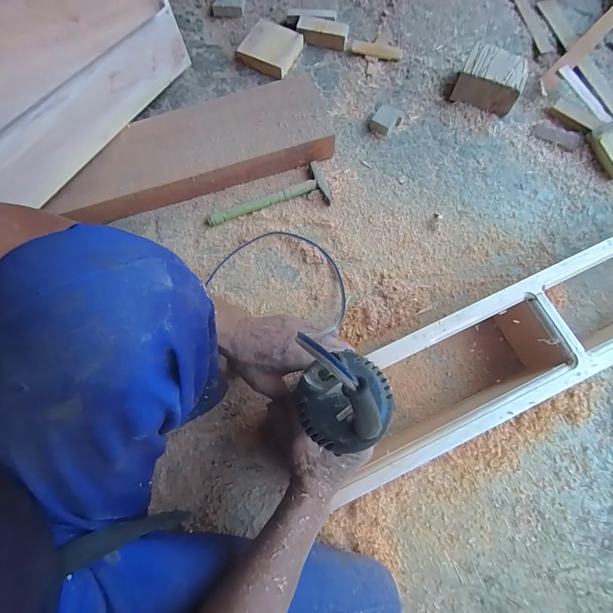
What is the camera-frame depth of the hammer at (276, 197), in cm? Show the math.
Opposite edges: (205, 218), (331, 195)
Actual span across the view ≈ 24.4 cm
Apparent span = √((331 − 205)² + (218 − 195)²) = 128 px
Focal length ≈ 320 px
Depth = focal length × actual span ÷ apparent span = 320 × 24.4 ÷ 128 = 61.0 cm
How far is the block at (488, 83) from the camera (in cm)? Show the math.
Opposite edges: (504, 49), (479, 109)
Actual span across the view ≈ 13.1 cm
Apparent span = √((504 − 479)² + (109 − 49)²) = 65 px
Depth = focal length × actual span ÷ apparent span = 320 × 13.1 ÷ 65 = 64.5 cm
